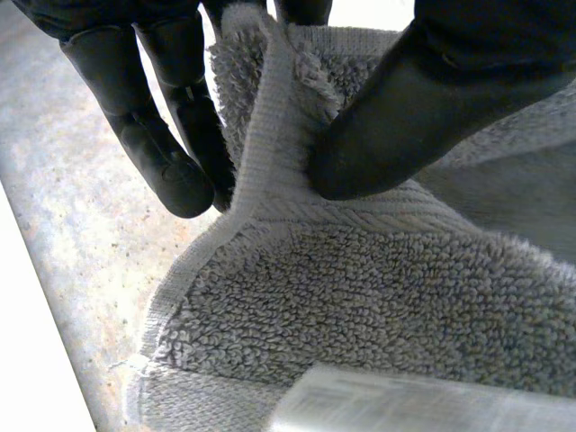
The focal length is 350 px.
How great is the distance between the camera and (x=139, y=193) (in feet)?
2.202

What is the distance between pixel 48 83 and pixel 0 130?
0.149 m

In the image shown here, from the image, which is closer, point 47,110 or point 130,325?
point 130,325

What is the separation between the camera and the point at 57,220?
2.268 ft

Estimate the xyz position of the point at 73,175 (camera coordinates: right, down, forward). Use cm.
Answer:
(-43.7, -8.9, 71.1)

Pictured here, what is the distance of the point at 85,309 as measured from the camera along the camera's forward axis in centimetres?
62.8

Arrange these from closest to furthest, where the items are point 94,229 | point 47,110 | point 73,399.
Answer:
point 73,399 → point 94,229 → point 47,110

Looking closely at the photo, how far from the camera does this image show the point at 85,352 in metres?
0.607

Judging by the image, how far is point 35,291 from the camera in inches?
25.42

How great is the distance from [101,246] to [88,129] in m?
0.260

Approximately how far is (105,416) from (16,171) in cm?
53.5

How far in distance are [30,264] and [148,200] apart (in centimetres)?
26.3

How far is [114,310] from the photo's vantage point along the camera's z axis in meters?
0.615

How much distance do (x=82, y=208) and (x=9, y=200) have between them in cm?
18.1

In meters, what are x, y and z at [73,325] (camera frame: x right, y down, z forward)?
(-0.384, 0.190, 0.625)

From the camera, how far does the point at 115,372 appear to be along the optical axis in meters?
0.586

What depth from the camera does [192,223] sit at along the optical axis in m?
0.635

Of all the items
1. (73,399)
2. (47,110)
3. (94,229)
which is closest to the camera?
(73,399)

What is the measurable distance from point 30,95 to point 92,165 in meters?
0.264

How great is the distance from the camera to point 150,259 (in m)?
0.629

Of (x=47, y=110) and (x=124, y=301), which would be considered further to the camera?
(x=47, y=110)

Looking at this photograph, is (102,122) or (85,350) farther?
(102,122)

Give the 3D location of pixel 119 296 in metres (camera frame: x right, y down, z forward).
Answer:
(-0.299, 0.137, 0.620)
